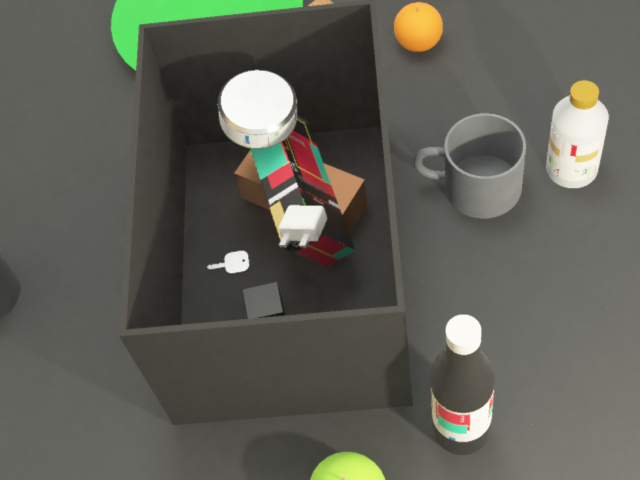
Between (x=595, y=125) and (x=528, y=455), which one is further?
(x=595, y=125)

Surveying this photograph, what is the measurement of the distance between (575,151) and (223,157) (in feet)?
1.410

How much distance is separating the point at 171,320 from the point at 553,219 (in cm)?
45.4

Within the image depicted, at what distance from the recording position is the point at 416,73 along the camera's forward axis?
1.361m

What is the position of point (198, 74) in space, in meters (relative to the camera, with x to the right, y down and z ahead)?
(-0.141, -0.192, 1.221)

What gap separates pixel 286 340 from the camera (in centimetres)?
97.9

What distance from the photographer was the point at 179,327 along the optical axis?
95.5cm

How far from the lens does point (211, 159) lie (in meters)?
1.321

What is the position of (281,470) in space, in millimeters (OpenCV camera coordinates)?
(-40, 241, 1105)

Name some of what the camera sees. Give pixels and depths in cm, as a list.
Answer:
- cube [263,301]: 116.3 cm
- box [303,185]: 113.8 cm

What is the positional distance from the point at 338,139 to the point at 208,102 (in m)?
0.169

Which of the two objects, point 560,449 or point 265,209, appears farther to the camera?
point 265,209

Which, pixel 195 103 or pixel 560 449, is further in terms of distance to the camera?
pixel 195 103

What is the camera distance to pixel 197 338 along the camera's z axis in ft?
3.175

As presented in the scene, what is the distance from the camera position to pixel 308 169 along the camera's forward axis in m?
1.174

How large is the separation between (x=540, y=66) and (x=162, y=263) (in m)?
0.555

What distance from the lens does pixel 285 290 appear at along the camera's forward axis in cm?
121.2

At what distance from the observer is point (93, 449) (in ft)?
3.739
